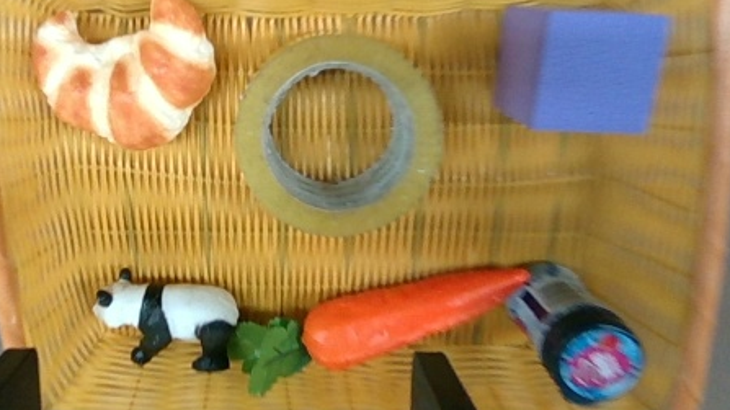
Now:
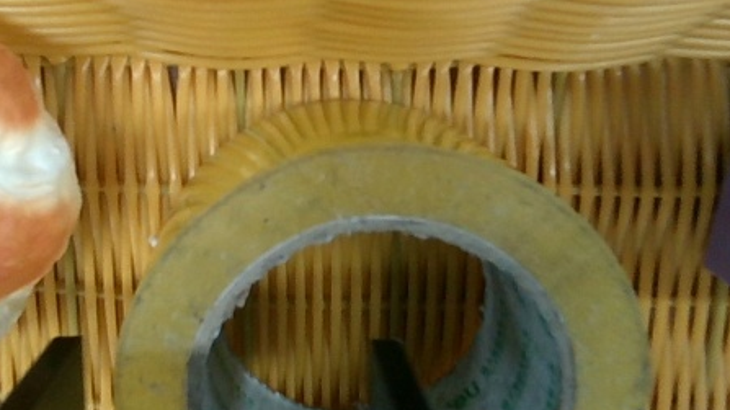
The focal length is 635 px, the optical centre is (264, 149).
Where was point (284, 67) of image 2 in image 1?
[298, 17]
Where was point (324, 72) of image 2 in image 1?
[316, 19]
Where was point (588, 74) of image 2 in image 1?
[434, 17]
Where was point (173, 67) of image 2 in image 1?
[250, 18]
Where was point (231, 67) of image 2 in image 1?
[275, 17]
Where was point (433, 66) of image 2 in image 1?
[364, 15]
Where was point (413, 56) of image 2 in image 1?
[354, 10]
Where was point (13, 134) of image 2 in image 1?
[196, 37]
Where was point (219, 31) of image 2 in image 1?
out of view
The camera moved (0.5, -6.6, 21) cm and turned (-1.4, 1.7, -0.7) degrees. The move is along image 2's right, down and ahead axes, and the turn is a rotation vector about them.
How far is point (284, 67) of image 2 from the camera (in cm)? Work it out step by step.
In image 1: (298, 17)
Lens distortion: small
Corrected for the turn = (298, 17) rotated by (1.4, -1.7, 0.7) degrees = (281, 1)
Disparity in y = 1 - 67 = -66 px
Pixels from centre = 1 - 149 = -148 px
Depth = (focal length * move down - pixels from centre * move ahead) / disparity = (635 * (-6.6) - (-148) * 21) / (-66) = (-4191 - (-3108)) / (-66) = -1083 / (-66) = 16.4 cm
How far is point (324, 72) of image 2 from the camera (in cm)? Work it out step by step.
In image 1: (316, 19)
Lens distortion: small
Corrected for the turn = (316, 19) rotated by (1.4, -1.7, 0.7) degrees = (299, 4)
Disparity in y = 4 - 72 = -68 px
Pixels from centre = 4 - 149 = -145 px
Depth = (focal length * move down - pixels from centre * move ahead) / disparity = (635 * (-6.6) - (-145) * 21) / (-68) = (-4191 - (-3045)) / (-68) = -1146 / (-68) = 16.9 cm
